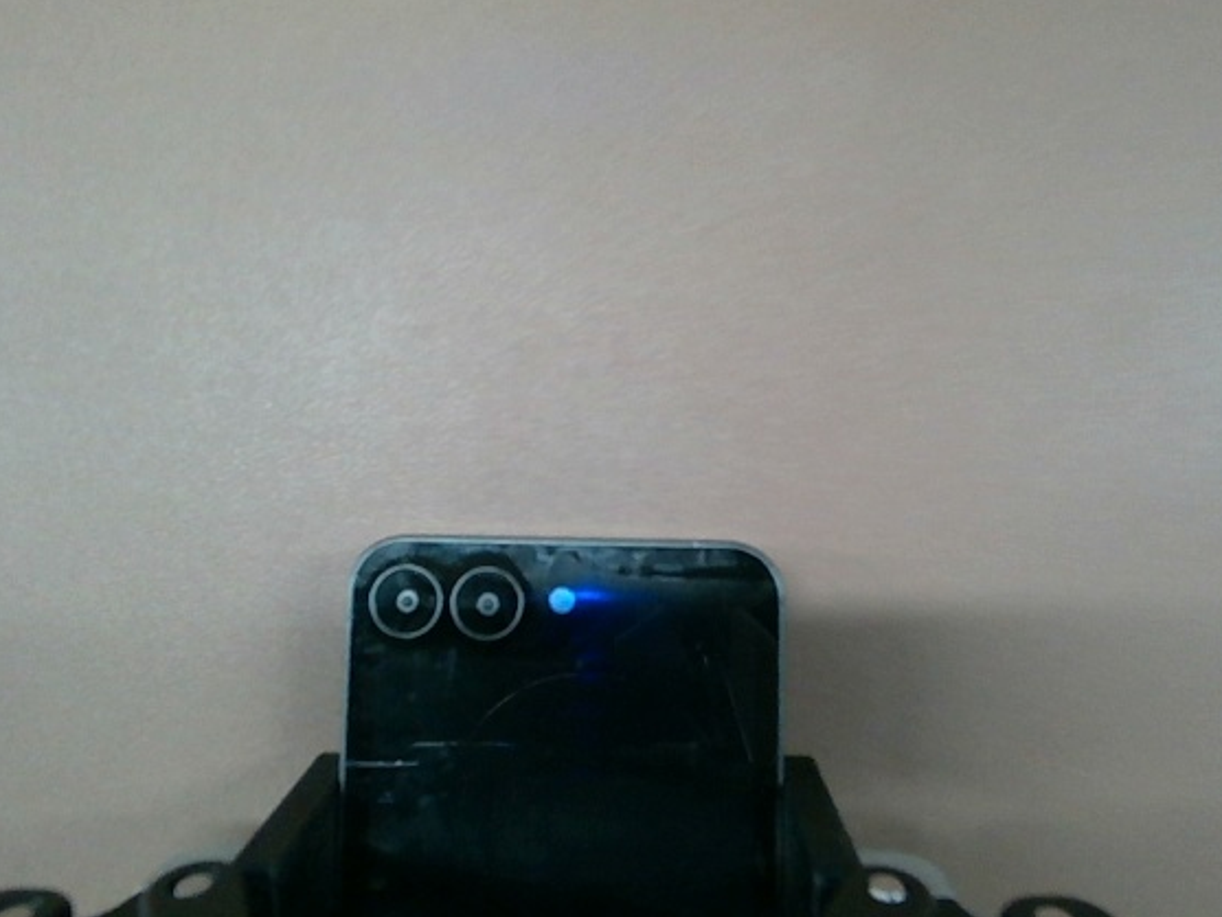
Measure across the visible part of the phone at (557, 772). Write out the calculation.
Physical size ≈ 7.3 cm
Endpoints: (344, 769), (780, 777)
Apparent size = √((780 - 344)² + (777 - 769)²) = 436 px
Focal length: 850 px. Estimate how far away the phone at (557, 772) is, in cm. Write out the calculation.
Depth = focal length × physical size / apparent size = 850 × 7.3 / 436 = 14.2 cm
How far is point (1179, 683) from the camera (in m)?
0.168
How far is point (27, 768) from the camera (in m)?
0.158
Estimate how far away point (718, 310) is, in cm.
16.7
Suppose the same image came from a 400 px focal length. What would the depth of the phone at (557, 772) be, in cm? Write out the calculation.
Depth = focal length × physical size / apparent size = 400 × 7.3 / 436 = 6.7 cm
